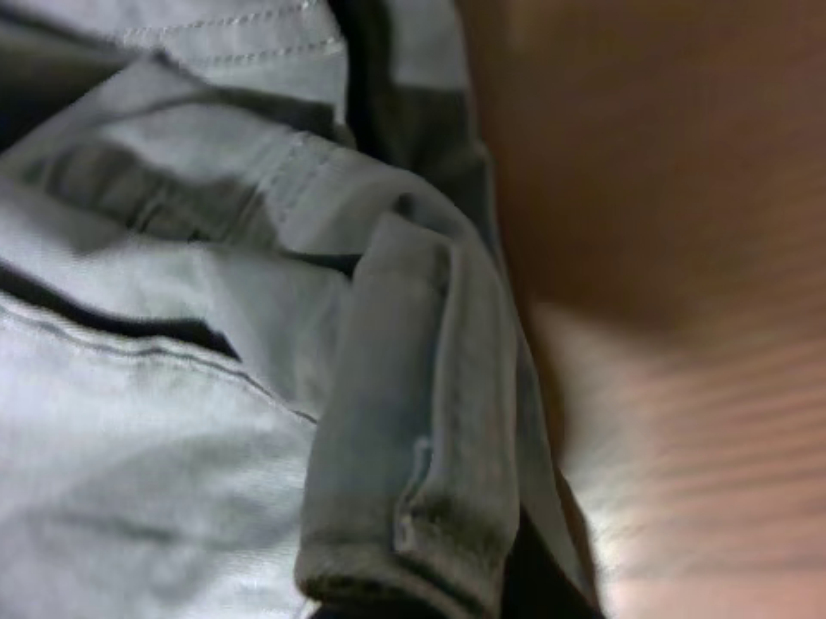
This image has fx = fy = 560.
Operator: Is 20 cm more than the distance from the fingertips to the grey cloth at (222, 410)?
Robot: Yes.
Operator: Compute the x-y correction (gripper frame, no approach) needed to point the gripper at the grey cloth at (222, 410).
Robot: 7.3 cm left / 3.3 cm down.
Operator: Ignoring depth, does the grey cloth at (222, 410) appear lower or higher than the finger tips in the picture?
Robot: Higher.
